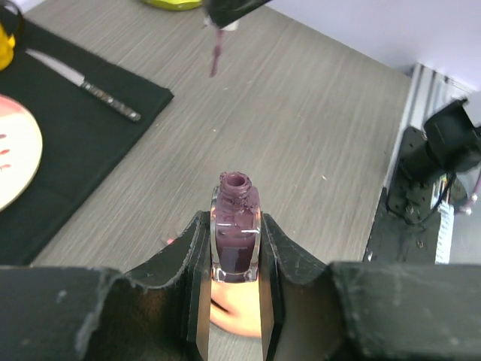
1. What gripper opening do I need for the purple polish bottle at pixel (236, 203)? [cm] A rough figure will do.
2 cm.
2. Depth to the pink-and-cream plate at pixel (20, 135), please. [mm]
400 mm.
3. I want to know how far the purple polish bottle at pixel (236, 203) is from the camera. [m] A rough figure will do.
0.12 m.
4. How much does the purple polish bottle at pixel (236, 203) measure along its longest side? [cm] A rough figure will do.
5 cm.
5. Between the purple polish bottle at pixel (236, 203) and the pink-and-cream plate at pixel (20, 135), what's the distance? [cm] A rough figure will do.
42 cm.
